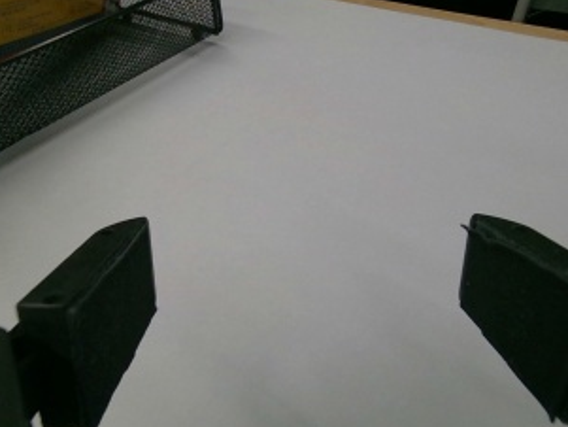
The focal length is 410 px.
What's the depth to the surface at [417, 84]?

Approximately 0.313 m

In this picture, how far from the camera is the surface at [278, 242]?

Approximately 0.210 m

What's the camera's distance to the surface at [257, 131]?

Approximately 0.280 m

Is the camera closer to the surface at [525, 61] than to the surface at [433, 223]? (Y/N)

N

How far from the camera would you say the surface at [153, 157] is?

Approximately 0.264 m

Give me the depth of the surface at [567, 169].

Approximately 0.237 m

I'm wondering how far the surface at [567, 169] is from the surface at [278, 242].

Approximately 0.172 m

